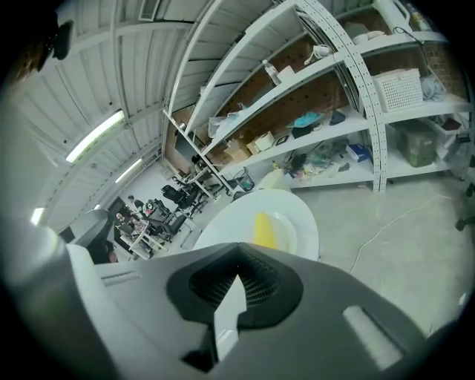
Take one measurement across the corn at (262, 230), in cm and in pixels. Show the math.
Physical span ≈ 4.9 cm
Endpoints: (254, 230), (274, 230)
Span in the image = 274 − 254 = 20 px
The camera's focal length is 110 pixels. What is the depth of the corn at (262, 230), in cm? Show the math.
Distance from the camera = focal length × physical span ÷ span in the image = 110 × 4.9 ÷ 20 = 26.9 cm
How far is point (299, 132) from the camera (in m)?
0.78
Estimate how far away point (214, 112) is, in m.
1.53
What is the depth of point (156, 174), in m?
4.12
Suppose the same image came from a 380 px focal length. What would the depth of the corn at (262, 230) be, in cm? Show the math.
Distance from the camera = focal length × physical span ÷ span in the image = 380 × 4.9 ÷ 20 = 93.1 cm
